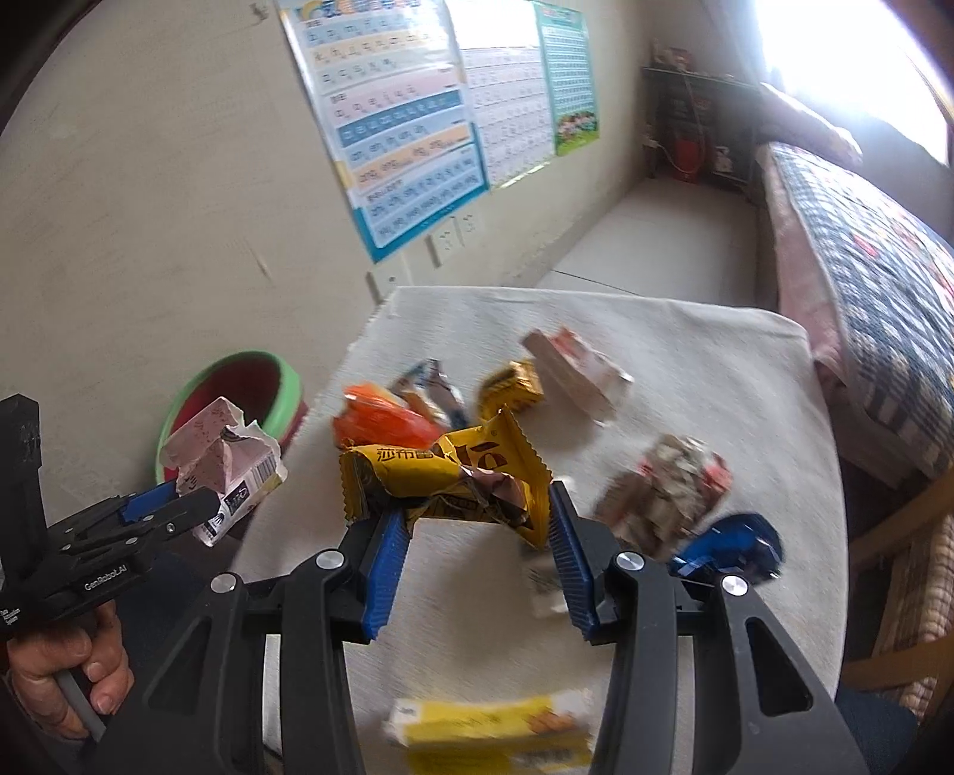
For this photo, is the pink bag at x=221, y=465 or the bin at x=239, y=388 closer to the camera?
pink bag
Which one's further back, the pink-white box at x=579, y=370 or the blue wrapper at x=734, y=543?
pink-white box
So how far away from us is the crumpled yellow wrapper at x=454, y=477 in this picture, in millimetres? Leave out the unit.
102
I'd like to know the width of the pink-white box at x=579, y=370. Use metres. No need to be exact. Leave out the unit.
0.05
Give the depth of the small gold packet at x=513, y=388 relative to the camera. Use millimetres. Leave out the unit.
294
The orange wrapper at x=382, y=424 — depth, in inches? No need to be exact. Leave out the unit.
11
